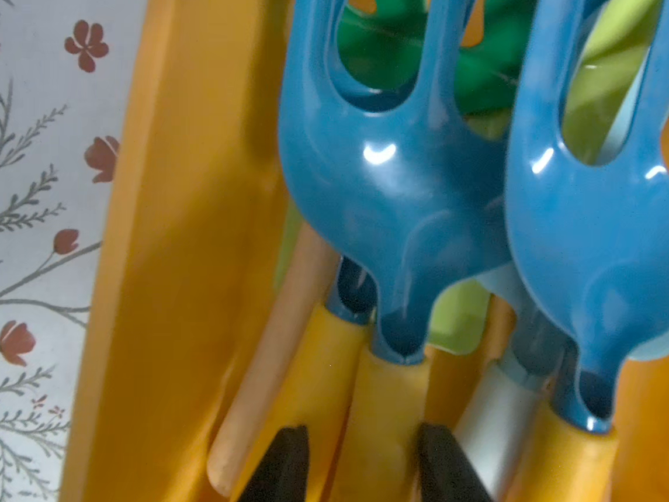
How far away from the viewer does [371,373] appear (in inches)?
3.77

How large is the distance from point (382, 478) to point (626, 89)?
0.114 metres

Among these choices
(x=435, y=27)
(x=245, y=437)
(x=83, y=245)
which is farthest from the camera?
(x=83, y=245)

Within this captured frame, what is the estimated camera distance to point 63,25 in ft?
0.481

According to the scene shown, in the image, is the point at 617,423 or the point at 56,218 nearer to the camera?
the point at 617,423

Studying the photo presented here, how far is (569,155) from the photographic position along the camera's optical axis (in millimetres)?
78

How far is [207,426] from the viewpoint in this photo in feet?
0.428

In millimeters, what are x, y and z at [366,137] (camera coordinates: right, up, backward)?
(7, 24, -89)

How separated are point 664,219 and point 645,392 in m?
0.070

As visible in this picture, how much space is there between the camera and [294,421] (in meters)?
0.103

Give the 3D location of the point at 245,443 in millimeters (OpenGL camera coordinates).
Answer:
(-26, -52, -120)

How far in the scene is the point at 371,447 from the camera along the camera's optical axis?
95 mm

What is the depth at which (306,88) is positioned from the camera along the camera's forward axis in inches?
3.50

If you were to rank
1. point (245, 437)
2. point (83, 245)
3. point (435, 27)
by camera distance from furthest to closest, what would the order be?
point (83, 245)
point (245, 437)
point (435, 27)

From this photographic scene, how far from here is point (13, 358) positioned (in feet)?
0.526

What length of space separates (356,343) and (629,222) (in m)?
0.068

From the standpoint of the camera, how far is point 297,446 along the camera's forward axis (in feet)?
0.299

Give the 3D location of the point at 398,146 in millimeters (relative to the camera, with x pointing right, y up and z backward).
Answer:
(15, 23, -88)

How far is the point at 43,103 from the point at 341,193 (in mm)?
131

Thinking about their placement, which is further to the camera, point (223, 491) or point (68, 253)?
point (68, 253)

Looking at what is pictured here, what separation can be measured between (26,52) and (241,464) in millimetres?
158

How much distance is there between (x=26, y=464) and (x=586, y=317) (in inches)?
7.88

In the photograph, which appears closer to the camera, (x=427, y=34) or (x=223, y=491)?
(x=427, y=34)
